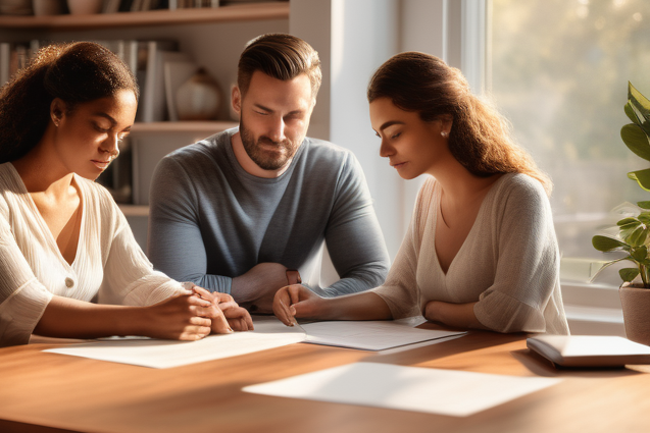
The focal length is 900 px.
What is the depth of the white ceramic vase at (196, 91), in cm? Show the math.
Edges: (201, 67), (201, 120)
Real size ≈ 19.1 cm
Size in the image = 120 - 67 = 53 px
Depth = focal length · real size / size in the image = 900 · 19.1 / 53 = 324.3 cm
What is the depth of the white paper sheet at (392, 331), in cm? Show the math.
Edges: (304, 339), (466, 332)
Real size ≈ 30.1 cm
Size in the image = √((466 - 304)² + (339 - 332)²) = 162 px
Depth = focal length · real size / size in the image = 900 · 30.1 / 162 = 167.2 cm
